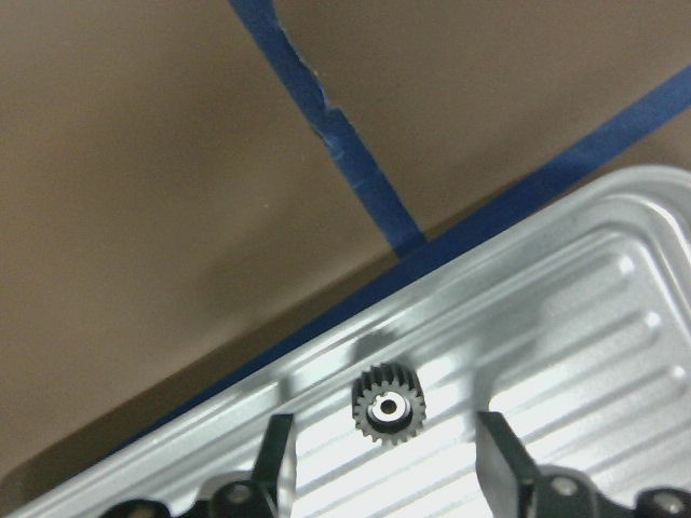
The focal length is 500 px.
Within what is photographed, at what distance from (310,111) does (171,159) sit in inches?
1.69

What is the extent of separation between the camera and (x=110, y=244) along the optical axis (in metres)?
0.151

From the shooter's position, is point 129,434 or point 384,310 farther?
point 129,434

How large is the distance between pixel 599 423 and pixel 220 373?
11.9 cm

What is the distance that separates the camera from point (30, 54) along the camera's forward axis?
0.143 meters

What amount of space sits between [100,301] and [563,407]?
0.478 ft

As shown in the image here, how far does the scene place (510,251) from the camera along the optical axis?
14.5cm

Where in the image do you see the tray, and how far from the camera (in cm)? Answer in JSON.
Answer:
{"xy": [582, 323], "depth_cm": 14.9}

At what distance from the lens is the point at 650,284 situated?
0.481 feet

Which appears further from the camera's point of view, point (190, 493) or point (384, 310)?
point (190, 493)

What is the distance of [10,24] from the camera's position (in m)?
0.141

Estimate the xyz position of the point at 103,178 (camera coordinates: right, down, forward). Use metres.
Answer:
(-0.072, -0.024, 0.148)

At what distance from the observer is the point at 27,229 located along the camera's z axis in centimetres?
15.1

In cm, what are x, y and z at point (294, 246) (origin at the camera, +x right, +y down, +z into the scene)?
(-1.6, -0.4, 14.9)

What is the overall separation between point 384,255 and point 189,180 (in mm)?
61

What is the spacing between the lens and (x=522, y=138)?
142mm

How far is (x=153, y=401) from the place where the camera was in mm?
160
